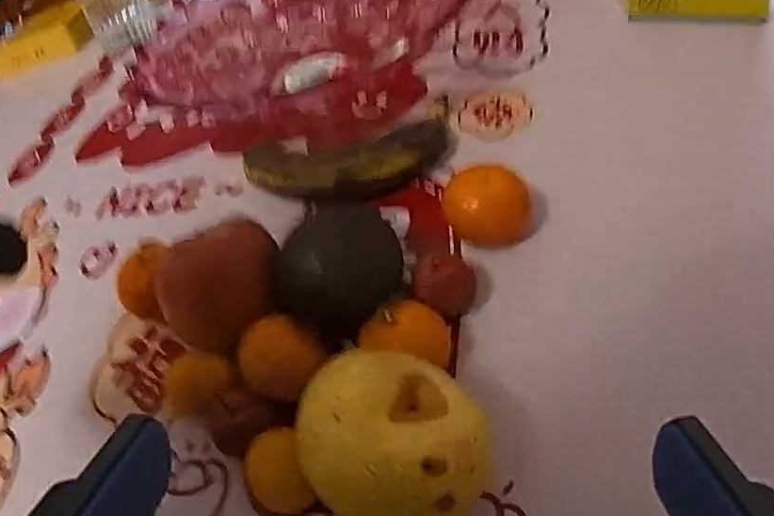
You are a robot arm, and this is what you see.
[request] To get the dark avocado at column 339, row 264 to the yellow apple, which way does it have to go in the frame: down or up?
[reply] down
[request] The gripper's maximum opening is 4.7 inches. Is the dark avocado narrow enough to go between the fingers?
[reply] Yes
